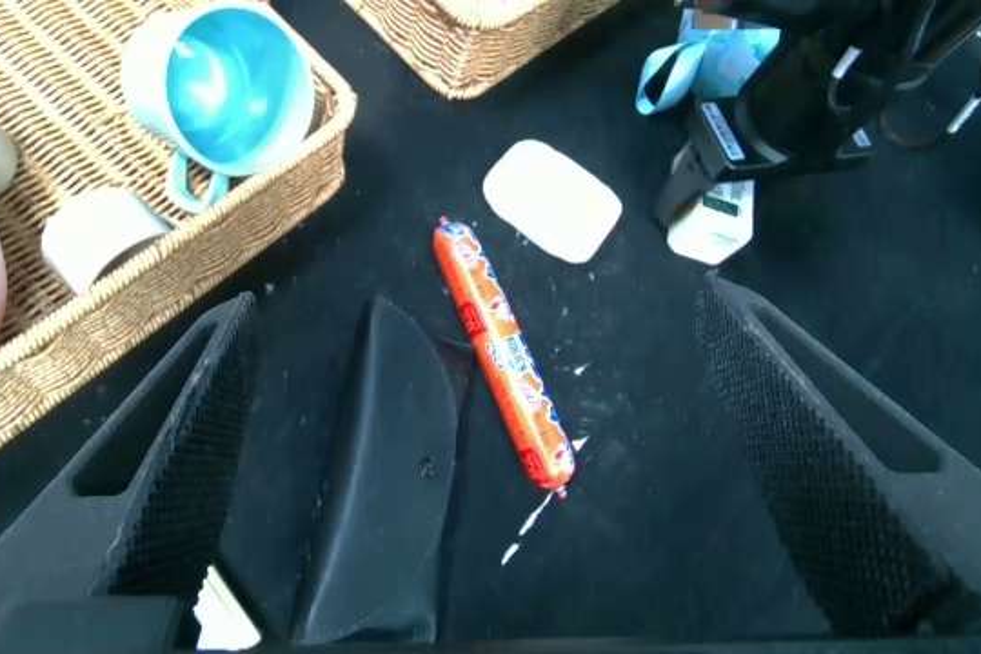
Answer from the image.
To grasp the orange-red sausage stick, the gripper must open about 2.7 cm.
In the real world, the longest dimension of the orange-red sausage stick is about 17.1 cm.
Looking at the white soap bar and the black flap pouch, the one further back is the white soap bar.
